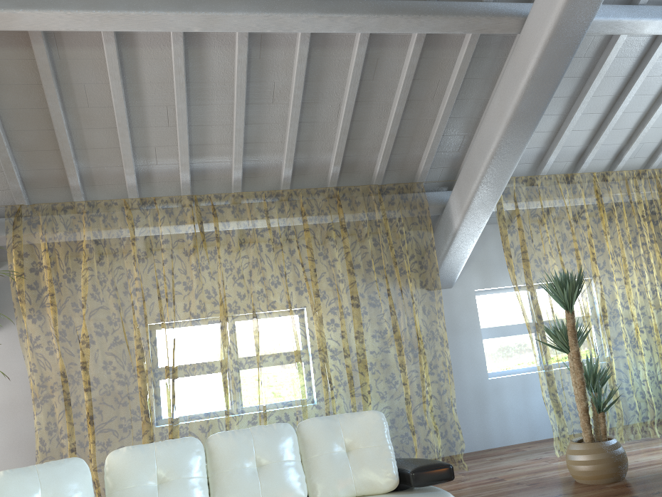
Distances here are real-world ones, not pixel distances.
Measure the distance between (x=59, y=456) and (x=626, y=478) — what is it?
891 cm

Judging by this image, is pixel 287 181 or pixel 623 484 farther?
pixel 287 181

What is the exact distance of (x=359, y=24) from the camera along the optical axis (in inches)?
163

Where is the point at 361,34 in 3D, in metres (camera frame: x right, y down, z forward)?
(0.22, -1.51, 4.43)

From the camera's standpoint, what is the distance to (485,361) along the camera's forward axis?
6503 millimetres

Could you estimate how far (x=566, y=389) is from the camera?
11.3 m

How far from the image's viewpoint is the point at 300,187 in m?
5.69

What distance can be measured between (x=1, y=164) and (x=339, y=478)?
11.2 ft

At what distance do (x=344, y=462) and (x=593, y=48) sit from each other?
385 cm

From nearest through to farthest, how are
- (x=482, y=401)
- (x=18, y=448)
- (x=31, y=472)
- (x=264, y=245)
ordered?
(x=31, y=472) < (x=18, y=448) < (x=482, y=401) < (x=264, y=245)

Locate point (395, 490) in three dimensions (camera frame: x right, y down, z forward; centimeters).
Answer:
(35, 130, 339)

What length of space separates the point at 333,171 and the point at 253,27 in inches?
69.7

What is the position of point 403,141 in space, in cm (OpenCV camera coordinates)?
(63, -93, 548)

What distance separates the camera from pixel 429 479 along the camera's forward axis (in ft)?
10.4

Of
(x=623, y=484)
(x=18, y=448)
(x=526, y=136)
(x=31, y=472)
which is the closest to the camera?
(x=31, y=472)

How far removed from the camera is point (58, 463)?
3.05 meters

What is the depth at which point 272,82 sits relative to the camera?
4693mm

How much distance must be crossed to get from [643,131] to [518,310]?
221 cm

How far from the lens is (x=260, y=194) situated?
11372 millimetres

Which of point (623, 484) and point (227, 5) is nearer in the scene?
point (227, 5)

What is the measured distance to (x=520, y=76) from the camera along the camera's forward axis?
4455 mm

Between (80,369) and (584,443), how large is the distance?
8.79m
